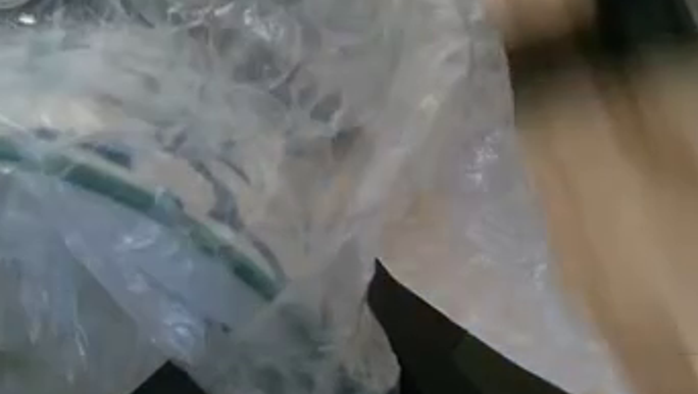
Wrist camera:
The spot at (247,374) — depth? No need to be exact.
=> 6 centimetres
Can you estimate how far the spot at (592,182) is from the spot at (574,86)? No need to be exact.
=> 9 centimetres
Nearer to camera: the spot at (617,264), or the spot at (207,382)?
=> The spot at (207,382)
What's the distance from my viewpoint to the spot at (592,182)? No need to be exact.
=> 50 centimetres
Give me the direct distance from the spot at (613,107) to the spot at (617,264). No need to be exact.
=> 13 centimetres
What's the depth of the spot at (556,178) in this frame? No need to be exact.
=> 52 centimetres
